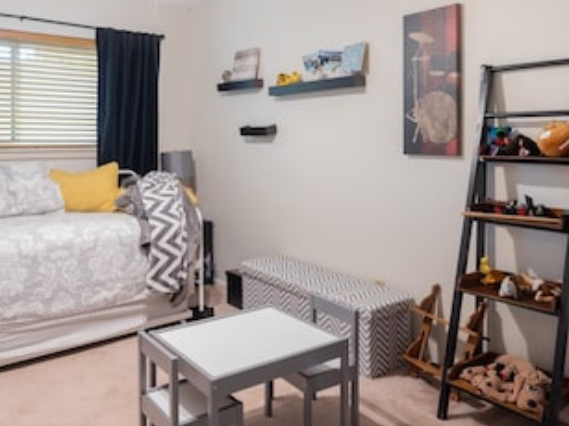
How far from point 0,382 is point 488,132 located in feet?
8.83

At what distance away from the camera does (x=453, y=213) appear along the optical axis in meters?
2.71

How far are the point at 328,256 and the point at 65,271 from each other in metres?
1.62

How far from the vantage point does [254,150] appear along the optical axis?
3.84 metres

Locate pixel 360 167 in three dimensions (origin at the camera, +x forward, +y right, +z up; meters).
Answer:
(3.09, 0.43, 0.29)

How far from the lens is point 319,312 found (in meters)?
2.95

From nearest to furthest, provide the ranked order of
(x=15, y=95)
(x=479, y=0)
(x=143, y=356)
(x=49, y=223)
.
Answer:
1. (x=143, y=356)
2. (x=479, y=0)
3. (x=49, y=223)
4. (x=15, y=95)

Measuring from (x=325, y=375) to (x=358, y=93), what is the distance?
1633 millimetres

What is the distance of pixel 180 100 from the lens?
14.5 ft

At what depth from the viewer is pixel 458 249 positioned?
2.67 meters

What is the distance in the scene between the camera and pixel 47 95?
145 inches

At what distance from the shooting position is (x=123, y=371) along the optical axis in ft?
8.97

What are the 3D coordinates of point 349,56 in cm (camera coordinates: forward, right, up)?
(300, 37, 94)

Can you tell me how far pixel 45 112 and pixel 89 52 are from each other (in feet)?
2.02

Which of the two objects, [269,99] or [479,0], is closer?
[479,0]

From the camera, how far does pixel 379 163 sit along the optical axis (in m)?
2.99

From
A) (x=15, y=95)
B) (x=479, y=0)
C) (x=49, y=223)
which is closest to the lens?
(x=479, y=0)

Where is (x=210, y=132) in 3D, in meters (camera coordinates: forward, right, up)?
(4.27, -0.66, 0.71)

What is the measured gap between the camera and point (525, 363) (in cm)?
244

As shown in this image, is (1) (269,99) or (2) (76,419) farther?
(1) (269,99)

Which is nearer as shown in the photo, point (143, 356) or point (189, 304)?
point (143, 356)

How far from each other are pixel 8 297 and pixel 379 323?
1.94 metres

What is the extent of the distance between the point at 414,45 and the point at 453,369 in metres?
1.59
